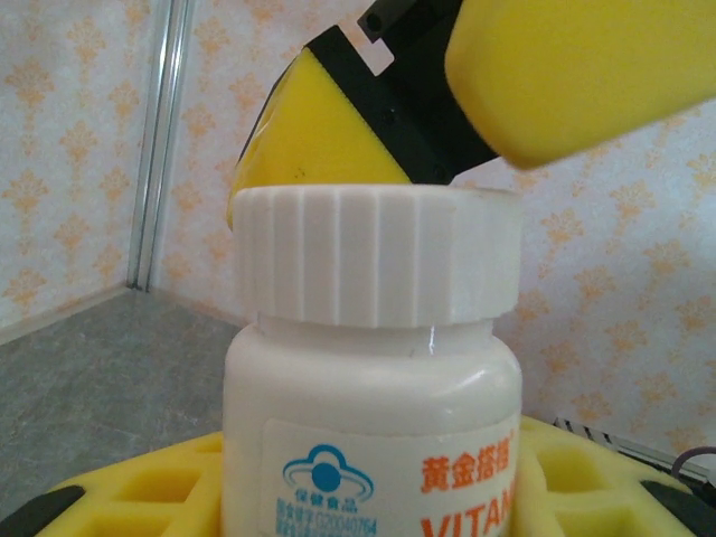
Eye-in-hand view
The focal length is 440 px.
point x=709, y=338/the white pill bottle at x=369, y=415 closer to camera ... white pill bottle at x=369, y=415
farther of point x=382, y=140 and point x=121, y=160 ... point x=121, y=160
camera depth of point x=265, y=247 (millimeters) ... 51
